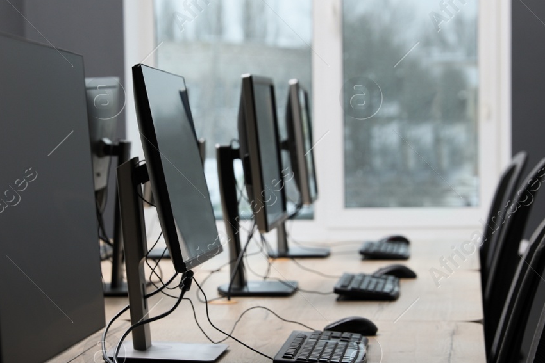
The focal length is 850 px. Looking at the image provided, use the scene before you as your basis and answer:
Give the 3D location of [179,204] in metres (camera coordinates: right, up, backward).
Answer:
(-0.17, -0.04, -1.58)

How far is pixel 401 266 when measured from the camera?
275 centimetres

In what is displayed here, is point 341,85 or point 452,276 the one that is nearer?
point 452,276

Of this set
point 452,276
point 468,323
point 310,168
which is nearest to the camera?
point 468,323

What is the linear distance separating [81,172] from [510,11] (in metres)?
3.20

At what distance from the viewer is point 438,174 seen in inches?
169

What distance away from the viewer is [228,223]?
225cm

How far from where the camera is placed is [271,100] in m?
2.59

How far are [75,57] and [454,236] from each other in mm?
3282

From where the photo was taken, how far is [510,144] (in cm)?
396

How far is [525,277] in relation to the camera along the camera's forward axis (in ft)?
5.28

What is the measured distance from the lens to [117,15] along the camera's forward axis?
4225 millimetres

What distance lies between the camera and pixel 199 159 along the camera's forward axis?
1892 millimetres

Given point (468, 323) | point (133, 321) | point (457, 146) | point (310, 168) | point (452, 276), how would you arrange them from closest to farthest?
point (133, 321)
point (468, 323)
point (452, 276)
point (310, 168)
point (457, 146)

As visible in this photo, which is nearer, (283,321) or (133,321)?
(133,321)

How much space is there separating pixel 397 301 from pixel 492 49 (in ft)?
7.21

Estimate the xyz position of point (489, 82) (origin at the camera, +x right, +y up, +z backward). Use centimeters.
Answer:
(104, 47, -419)

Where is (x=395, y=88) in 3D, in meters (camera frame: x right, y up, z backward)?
(0.61, 0.46, -4.28)

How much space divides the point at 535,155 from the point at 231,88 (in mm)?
1516

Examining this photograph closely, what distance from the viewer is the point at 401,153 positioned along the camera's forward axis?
4.31 metres

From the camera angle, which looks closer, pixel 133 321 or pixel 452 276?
pixel 133 321

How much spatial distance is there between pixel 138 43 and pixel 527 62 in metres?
1.90

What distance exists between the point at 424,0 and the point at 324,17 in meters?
0.49
